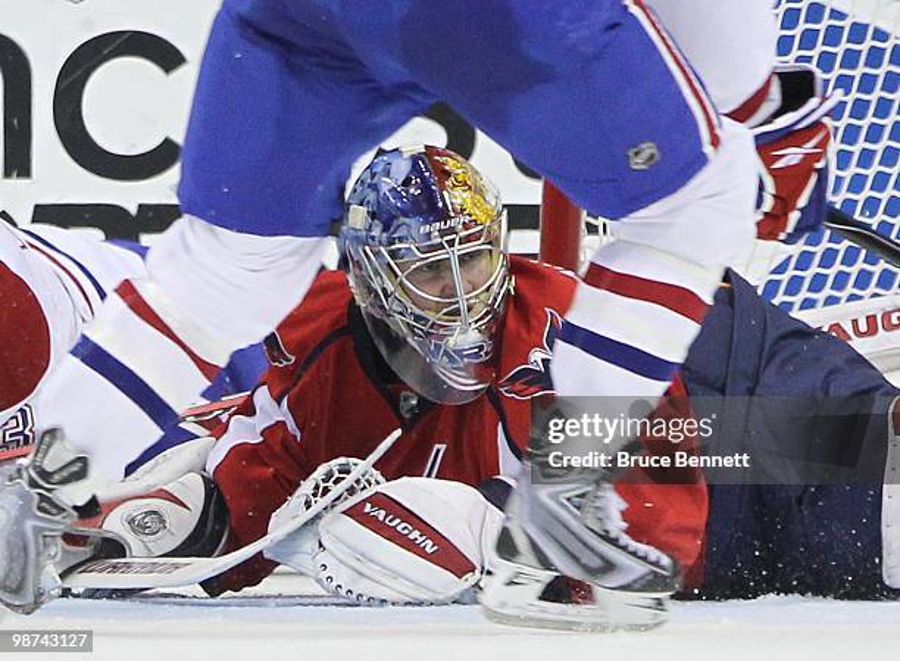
Query: Can you tell if the goalie glove at (403, 542) is more than 5 ft away from the camera?
Options: No | Yes
Result: Yes
Query: Report the depth value at the hockey skate at (572, 548).
Options: 6.0 ft | 3.3 ft | 10.7 ft
Result: 10.7 ft
Query: How far does the camera sit from the goalie mask?
Options: 19.8 ft | 11.4 ft
Result: 11.4 ft
Query: If I'm looking through this camera, how far away is the skate blade at (586, 617)?
Options: 23.3 ft | 49.7 ft | 10.9 ft
Result: 10.9 ft
